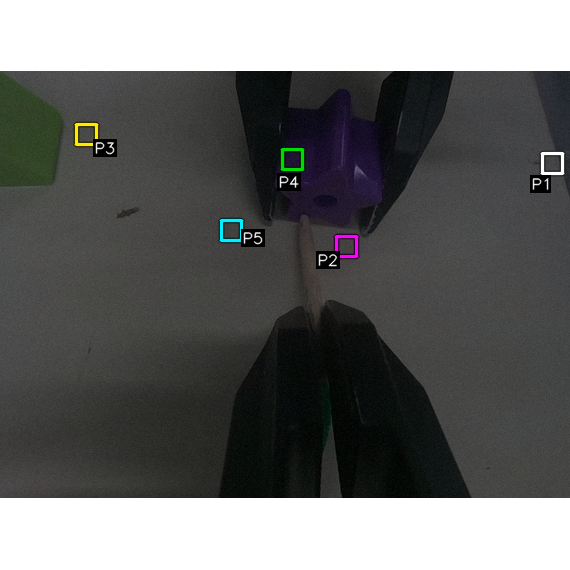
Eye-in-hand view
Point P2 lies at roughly 0.111 metres from the camera.
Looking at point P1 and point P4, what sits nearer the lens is point P4.
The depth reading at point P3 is 0.126 metres.
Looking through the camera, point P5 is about 0.112 metres away.
